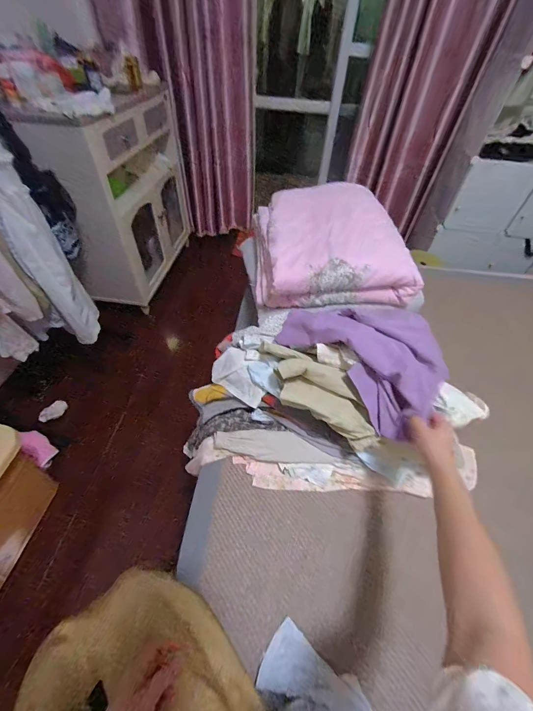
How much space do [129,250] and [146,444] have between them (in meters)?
1.022

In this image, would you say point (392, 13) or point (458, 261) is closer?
point (392, 13)

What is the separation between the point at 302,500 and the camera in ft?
2.205

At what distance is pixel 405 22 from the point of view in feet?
4.926

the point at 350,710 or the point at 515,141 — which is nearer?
the point at 350,710

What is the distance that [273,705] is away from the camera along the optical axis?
17.84 inches

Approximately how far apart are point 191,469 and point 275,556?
0.304 metres

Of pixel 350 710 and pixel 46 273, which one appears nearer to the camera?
pixel 350 710

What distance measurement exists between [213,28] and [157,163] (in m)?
0.773

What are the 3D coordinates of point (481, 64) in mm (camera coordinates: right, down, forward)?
(1158, -1571, 1557)

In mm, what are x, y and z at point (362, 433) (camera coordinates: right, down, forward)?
(199, 161, 598)

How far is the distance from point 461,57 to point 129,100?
1.755m

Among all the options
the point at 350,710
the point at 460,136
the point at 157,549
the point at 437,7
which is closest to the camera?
the point at 350,710

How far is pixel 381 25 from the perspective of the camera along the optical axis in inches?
62.04

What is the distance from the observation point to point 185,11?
1.558 metres

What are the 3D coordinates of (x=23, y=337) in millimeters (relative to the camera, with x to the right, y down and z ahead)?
(-841, -64, 997)

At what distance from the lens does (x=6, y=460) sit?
2.710 feet

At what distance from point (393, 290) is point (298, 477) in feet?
1.820

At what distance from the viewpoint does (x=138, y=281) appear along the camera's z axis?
1680 mm

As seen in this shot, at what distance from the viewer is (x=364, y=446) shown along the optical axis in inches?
23.71

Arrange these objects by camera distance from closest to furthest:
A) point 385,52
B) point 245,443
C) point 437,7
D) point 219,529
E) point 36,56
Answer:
point 219,529 < point 245,443 < point 36,56 < point 437,7 < point 385,52

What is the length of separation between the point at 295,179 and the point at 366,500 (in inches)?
96.75

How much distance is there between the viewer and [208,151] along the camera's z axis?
200.3 cm
